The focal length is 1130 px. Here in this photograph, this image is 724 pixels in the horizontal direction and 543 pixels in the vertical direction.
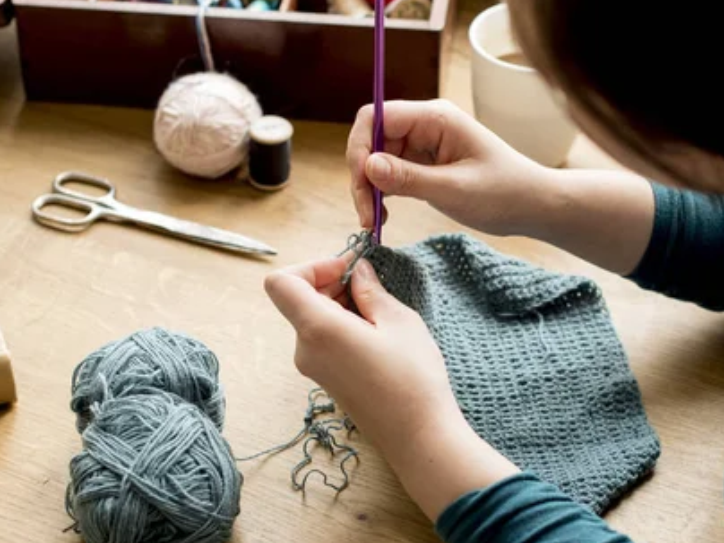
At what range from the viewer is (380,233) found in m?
0.85

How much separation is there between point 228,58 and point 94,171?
0.16 meters

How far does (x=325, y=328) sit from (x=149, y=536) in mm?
165

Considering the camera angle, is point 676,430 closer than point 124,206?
Yes

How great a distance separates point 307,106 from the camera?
1.06m

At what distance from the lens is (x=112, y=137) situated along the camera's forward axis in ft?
3.42

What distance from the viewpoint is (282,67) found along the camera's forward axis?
1.04 m

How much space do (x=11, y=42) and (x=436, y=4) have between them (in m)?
0.45

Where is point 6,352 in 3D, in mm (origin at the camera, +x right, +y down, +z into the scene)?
(-240, 54, 756)

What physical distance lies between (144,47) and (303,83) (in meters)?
0.15

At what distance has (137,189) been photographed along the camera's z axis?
3.24 feet

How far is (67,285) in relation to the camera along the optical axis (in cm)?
88

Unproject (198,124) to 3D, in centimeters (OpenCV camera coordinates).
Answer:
(-14, -12, 96)

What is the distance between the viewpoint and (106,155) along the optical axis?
1020 millimetres

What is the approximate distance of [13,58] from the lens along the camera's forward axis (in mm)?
1141

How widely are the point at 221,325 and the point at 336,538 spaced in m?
0.21

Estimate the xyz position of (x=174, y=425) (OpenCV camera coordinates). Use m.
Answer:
(-0.11, 0.09, 0.69)

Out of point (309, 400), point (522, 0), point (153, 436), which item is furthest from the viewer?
point (309, 400)

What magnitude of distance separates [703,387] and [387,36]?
41 cm

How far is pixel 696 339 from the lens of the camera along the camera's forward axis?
0.86 meters

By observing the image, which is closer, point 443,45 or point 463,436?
point 463,436

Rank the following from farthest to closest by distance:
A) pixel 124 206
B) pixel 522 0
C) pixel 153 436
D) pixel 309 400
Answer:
1. pixel 124 206
2. pixel 309 400
3. pixel 153 436
4. pixel 522 0
